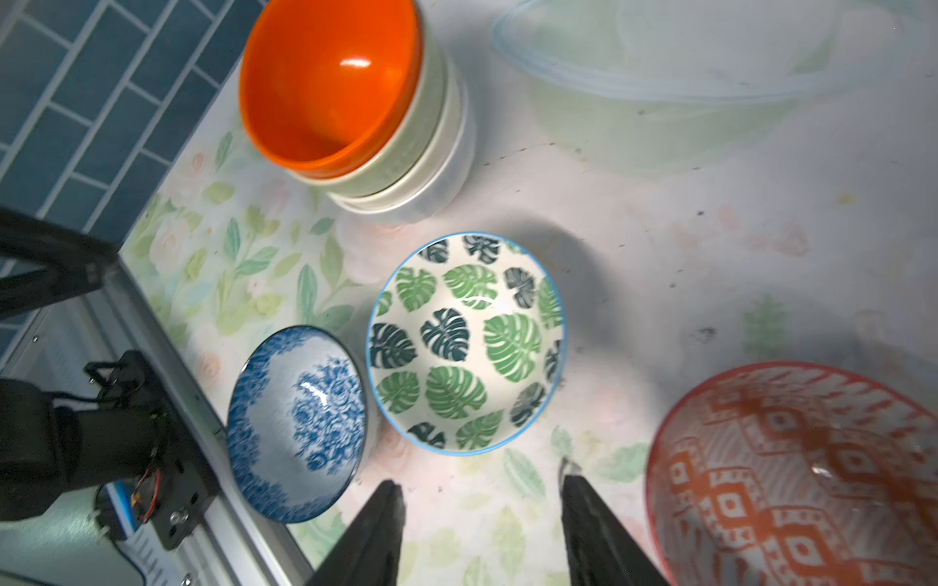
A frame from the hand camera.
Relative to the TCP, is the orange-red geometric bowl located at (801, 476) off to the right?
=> Yep
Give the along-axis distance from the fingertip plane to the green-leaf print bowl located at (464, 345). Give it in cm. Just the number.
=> 13.7
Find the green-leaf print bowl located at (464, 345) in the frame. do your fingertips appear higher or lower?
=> Lower
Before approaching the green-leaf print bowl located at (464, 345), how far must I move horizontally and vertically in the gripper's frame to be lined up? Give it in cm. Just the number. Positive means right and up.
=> [-0.7, -4.4]
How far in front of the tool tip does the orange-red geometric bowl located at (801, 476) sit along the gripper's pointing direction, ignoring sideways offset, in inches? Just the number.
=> 2.0
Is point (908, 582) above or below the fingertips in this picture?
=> Below
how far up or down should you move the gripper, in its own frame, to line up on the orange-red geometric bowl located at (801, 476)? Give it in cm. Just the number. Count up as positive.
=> -6.1
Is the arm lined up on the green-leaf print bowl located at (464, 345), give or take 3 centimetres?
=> Nope
